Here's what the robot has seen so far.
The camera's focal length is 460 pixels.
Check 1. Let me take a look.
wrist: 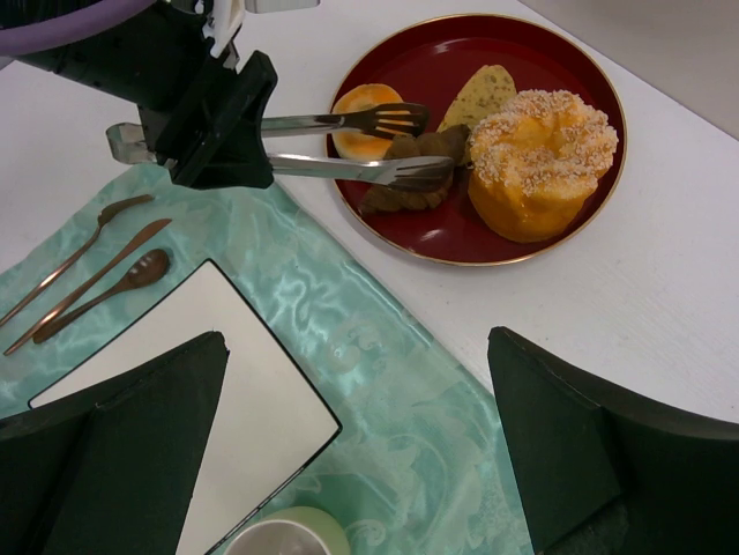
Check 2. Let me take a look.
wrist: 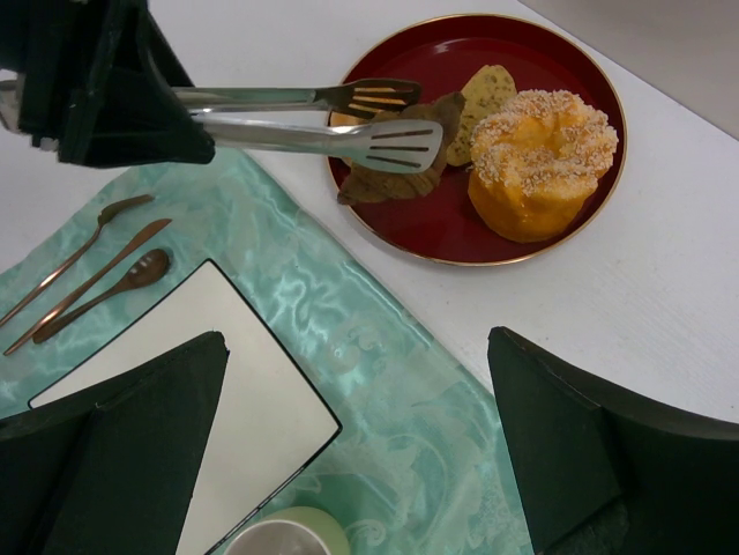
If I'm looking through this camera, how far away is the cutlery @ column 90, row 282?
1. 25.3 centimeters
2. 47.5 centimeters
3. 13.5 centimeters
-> 2
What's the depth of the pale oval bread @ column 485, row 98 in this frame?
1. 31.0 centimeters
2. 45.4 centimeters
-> 2
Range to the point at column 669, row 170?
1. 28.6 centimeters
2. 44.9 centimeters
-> 2
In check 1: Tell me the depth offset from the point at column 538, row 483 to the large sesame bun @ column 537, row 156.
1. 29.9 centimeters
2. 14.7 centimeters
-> 1
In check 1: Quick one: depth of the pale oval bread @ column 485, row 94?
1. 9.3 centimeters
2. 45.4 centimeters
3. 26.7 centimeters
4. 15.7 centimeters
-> 2
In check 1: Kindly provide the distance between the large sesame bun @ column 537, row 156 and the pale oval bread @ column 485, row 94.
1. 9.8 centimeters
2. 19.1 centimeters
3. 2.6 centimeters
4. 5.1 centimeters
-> 1
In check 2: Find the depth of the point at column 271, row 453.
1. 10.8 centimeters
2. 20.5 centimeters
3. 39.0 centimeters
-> 3
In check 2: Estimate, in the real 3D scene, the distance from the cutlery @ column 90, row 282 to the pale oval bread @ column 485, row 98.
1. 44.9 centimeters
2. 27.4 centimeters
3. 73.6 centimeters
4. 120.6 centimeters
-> 1
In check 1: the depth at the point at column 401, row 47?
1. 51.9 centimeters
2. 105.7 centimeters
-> 1
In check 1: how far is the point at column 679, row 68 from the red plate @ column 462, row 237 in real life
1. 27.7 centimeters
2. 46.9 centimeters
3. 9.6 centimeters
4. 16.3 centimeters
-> 1
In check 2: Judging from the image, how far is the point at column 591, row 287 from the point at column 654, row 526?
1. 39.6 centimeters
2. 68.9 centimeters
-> 1
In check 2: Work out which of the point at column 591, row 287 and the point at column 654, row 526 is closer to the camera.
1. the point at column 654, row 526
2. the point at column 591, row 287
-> 1
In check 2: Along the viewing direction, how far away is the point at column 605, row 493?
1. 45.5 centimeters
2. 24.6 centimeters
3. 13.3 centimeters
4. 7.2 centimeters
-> 4
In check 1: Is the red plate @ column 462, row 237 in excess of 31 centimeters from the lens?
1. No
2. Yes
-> 2
